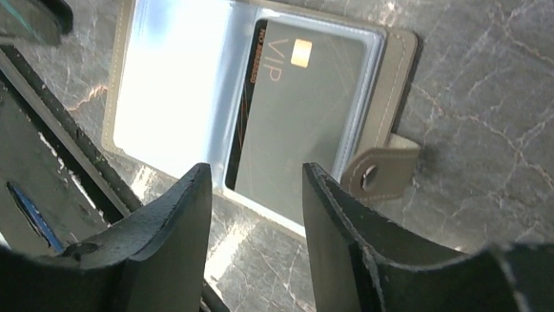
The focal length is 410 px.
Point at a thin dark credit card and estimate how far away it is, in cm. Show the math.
Pixel: (302, 72)
Edges: (271, 209), (312, 30)
Size in the image = √((312 - 271)² + (209 - 30)²) = 184 px
Real size ≈ 8.4 cm
Depth = focal length · real size / size in the image = 410 · 8.4 / 184 = 18.7 cm
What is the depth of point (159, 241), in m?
0.078
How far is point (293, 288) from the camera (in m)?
0.205
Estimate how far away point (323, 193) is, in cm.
10.9
